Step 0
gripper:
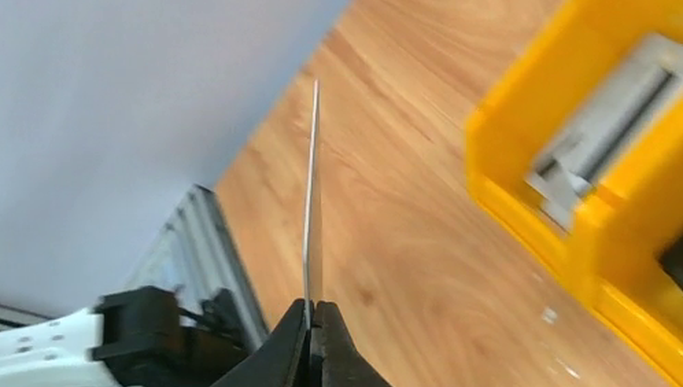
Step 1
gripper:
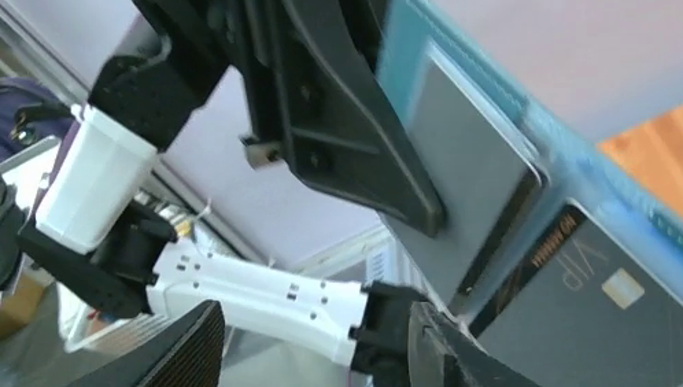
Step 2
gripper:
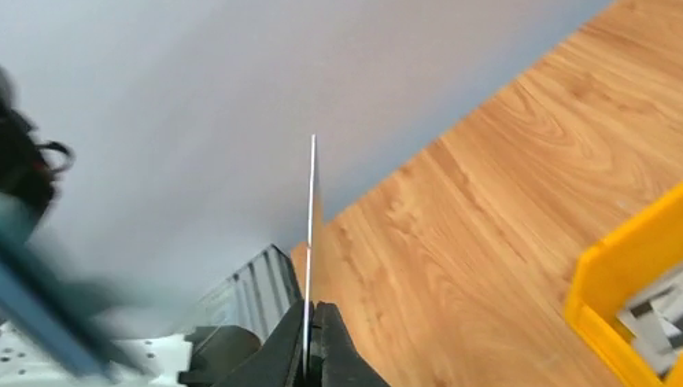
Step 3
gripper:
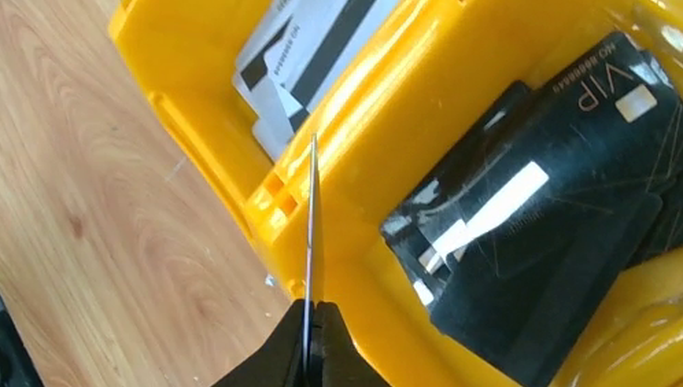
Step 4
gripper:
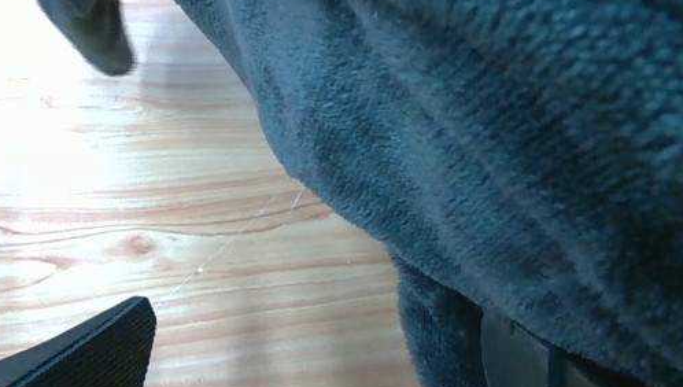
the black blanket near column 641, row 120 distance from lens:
6.1 centimetres
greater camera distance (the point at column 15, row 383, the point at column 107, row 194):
The point at column 107, row 194
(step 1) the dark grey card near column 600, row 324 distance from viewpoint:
15.9 centimetres
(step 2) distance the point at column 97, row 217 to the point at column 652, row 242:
66.9 centimetres
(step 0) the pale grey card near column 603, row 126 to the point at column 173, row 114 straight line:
54.1 centimetres
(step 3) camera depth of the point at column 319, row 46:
27.5 centimetres
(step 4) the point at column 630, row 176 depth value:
6.4 centimetres
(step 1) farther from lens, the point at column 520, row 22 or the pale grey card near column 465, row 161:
The point at column 520, row 22
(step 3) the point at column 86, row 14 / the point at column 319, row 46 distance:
20.6 centimetres
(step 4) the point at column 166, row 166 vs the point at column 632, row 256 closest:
The point at column 632, row 256
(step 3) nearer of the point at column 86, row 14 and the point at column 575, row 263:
The point at column 575, row 263
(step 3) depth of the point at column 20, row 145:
44.1 centimetres
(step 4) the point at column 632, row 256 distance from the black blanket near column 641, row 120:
1.7 centimetres
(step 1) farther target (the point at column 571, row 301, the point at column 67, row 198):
The point at column 67, row 198
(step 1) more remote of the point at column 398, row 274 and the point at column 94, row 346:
The point at column 94, row 346
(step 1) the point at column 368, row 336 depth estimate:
49.6 centimetres
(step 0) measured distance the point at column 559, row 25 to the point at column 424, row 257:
20.4 centimetres
